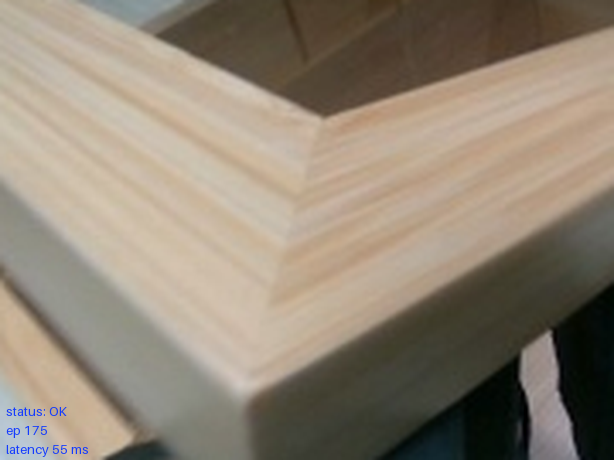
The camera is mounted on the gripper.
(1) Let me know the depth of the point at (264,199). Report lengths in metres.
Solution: 0.068
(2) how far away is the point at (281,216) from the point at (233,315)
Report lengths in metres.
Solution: 0.012
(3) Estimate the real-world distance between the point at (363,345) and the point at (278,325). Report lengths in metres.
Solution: 0.006
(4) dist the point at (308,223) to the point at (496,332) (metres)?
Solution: 0.019
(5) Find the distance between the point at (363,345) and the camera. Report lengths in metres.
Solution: 0.054
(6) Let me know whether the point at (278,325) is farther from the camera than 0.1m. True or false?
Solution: False
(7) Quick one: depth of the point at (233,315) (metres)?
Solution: 0.056
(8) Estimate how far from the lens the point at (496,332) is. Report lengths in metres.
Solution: 0.065
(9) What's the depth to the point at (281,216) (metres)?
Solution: 0.066
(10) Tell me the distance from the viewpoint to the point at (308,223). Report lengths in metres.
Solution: 0.065
